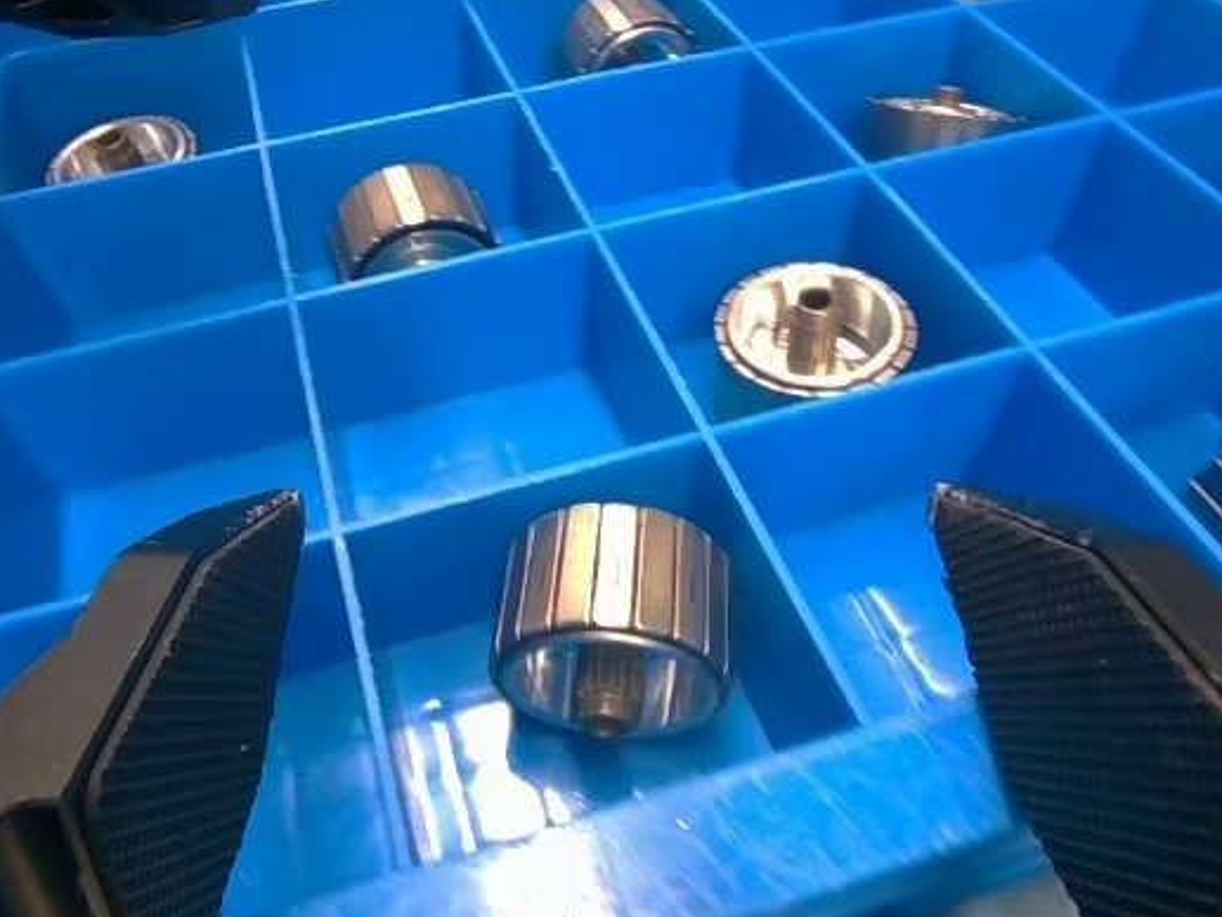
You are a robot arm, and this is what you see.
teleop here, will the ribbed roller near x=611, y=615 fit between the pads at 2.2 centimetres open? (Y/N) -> N.
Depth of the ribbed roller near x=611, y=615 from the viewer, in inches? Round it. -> About 5 inches.
